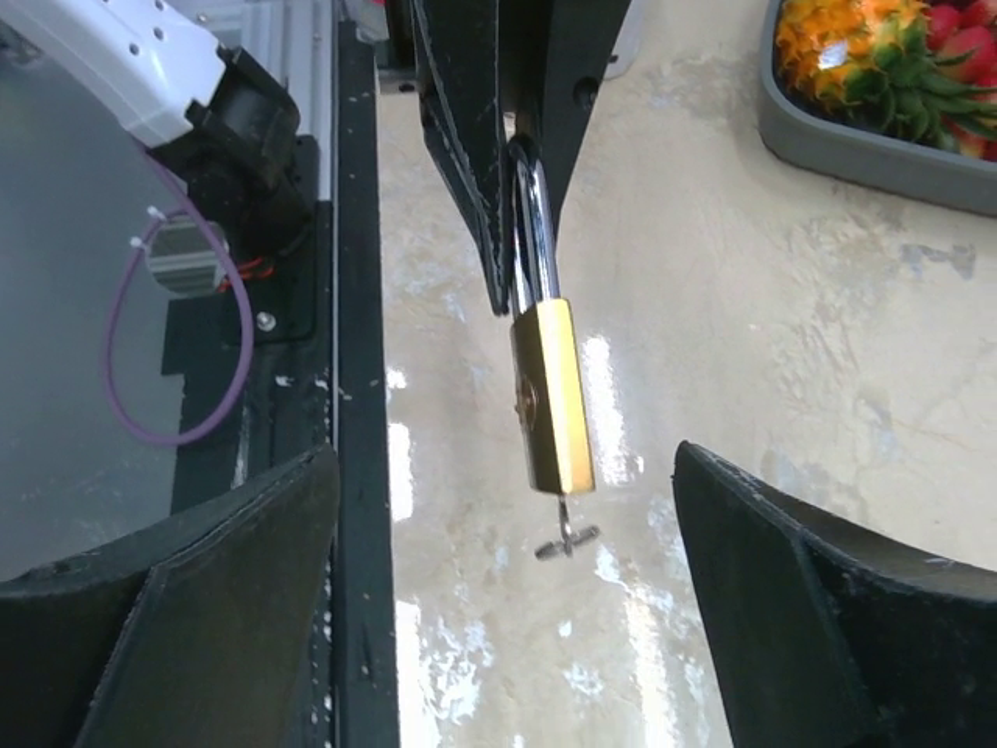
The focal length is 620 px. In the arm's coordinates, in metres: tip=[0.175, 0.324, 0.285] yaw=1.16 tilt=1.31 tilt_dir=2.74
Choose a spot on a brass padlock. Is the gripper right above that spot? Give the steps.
Brass padlock: at (546, 351)
Where the gripper would land: (521, 586)
Gap right in the image ≈ 0.011 m
Gap up in the image ≈ 0.037 m
Image right, in the arm's axes = (cos(yaw), sin(yaw)) = (cos(1.16), sin(1.16)) = (0.399, 0.917)
Image up, in the arm's axes = (-sin(yaw), cos(yaw)) = (-0.917, 0.399)
Move = gap right · image right + gap up · image up = 0.011 · (0.399, 0.917) + 0.037 · (-0.917, 0.399) = (-0.030, 0.025) m
Target = tip + move = (0.175, 0.324) + (-0.030, 0.025) = (0.145, 0.349) m
Length of the move = √((-0.030)² + 0.025²) = 0.039 m
Lined up (within 0.02 m)? 0.039 ≥ 0.02, so no
